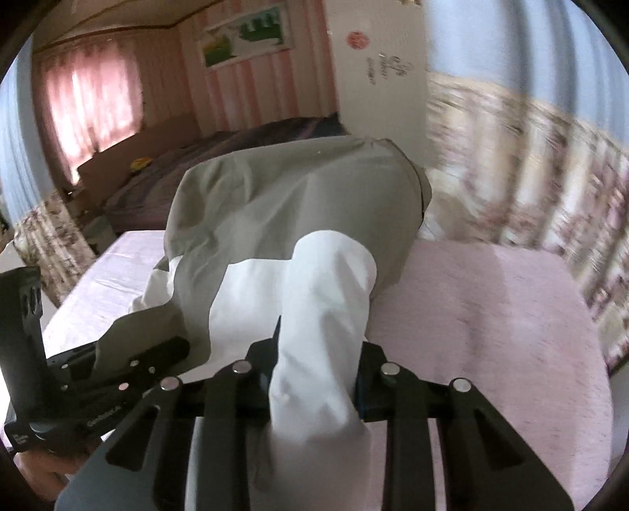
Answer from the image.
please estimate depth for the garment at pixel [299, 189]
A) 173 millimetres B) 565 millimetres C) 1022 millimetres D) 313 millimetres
A)

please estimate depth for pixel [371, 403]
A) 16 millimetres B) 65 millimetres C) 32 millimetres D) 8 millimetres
B)

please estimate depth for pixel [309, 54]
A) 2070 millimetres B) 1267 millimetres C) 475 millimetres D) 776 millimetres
A)

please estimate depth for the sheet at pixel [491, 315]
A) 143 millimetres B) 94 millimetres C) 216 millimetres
C)

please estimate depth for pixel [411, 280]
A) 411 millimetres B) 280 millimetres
B)

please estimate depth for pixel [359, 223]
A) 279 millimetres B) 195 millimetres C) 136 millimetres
C)

